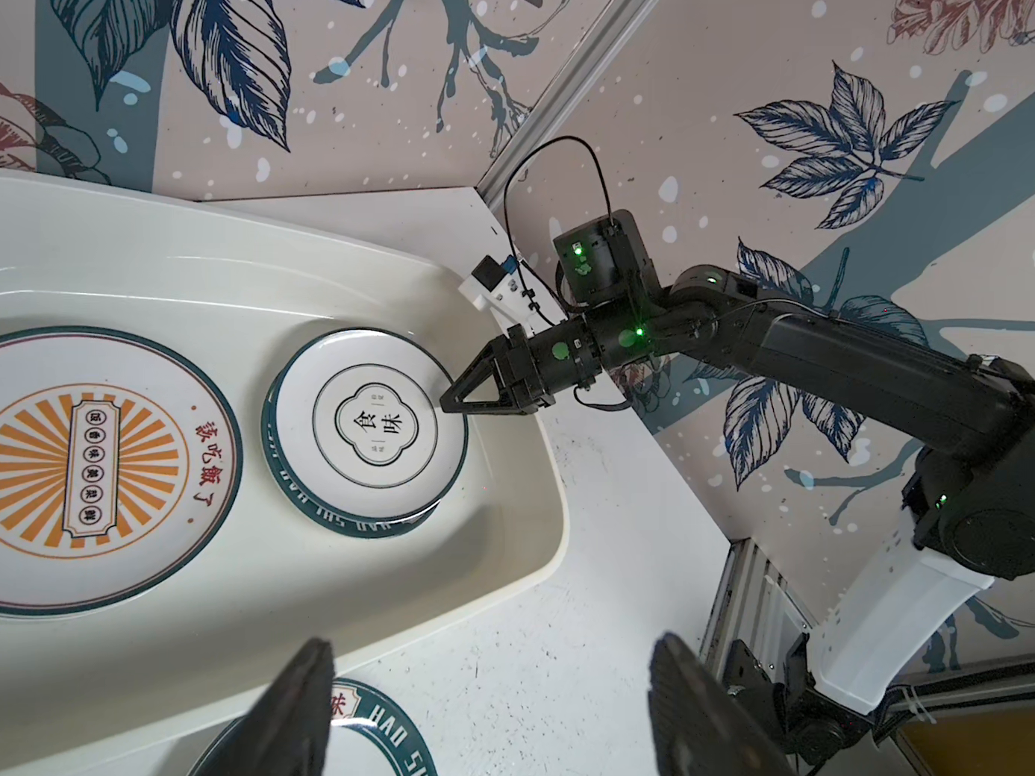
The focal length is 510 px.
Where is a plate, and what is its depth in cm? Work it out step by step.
Location: (53, 462)
Endpoints: (43, 327), (59, 614)
Apparent size = sqrt((59 - 43)^2 + (614 - 327)^2) = 287 px
Physical size ≈ 17.4 cm
Distance from the camera = focal length * physical size / apparent size = 510 * 17.4 / 287 = 30.9 cm
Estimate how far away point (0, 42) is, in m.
0.327
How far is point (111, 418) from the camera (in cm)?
34.4
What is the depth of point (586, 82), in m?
0.778
